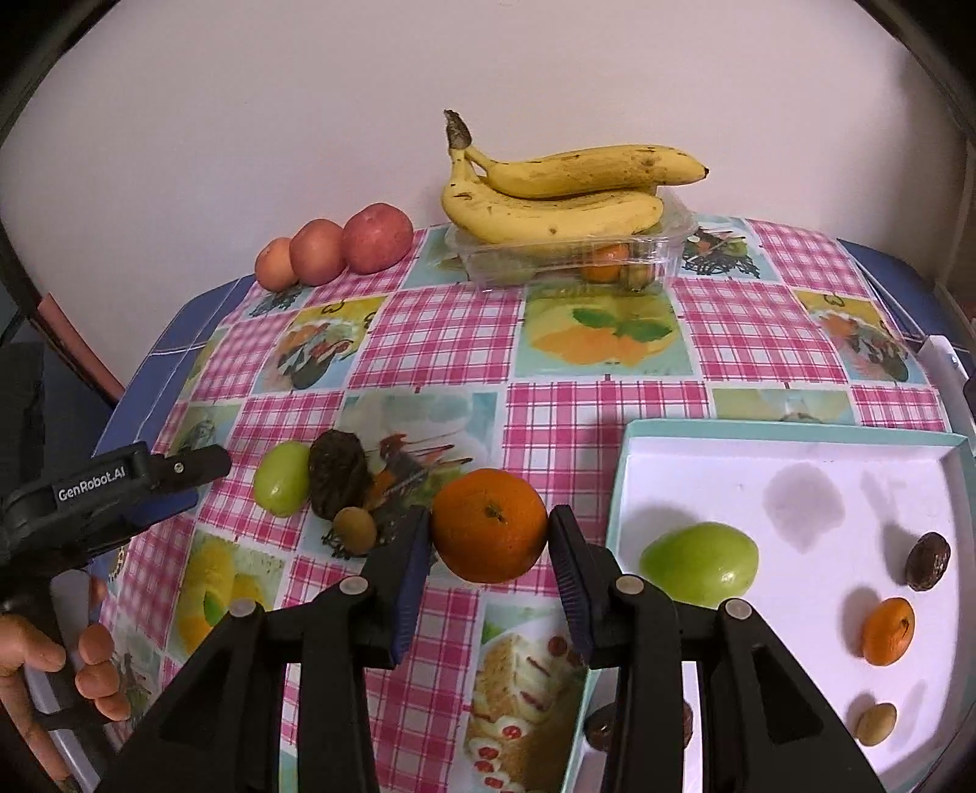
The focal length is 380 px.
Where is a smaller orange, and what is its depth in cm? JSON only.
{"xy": [489, 521], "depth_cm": 10.7}
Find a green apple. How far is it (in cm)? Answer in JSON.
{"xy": [703, 563], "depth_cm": 12.1}
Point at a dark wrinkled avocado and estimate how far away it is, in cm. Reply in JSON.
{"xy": [340, 480], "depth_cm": 20.2}
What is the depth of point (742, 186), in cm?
27.2
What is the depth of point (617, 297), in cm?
25.8
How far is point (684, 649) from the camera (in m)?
0.063
